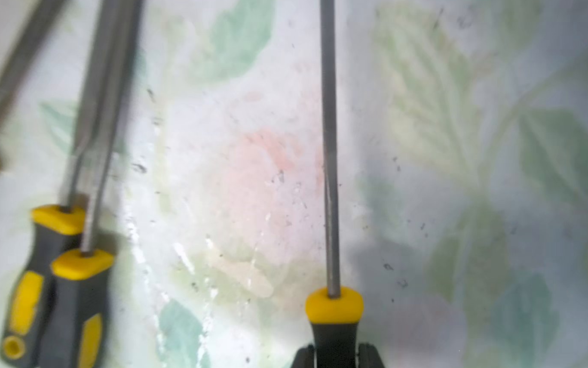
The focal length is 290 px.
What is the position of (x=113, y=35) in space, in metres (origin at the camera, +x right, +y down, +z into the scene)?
(-0.060, -0.047, 0.106)

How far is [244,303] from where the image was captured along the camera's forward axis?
4.58 inches

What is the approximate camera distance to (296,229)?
4.22 inches

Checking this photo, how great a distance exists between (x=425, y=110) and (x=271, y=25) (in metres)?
0.057

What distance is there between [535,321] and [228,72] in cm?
13.8

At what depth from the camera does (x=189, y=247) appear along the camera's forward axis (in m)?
0.116

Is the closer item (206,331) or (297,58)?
(297,58)

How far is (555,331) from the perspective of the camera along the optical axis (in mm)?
96

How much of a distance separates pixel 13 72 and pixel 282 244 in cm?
11.1

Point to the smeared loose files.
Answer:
(70,329)

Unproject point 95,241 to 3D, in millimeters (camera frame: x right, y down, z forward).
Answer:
(-72, 20, 115)

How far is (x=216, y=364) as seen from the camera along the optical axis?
0.124 metres

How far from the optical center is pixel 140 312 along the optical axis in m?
0.125

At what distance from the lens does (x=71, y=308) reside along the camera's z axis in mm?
111

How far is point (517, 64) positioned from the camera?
0.278 feet

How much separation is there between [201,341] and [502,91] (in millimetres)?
141

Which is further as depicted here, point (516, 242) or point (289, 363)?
point (289, 363)
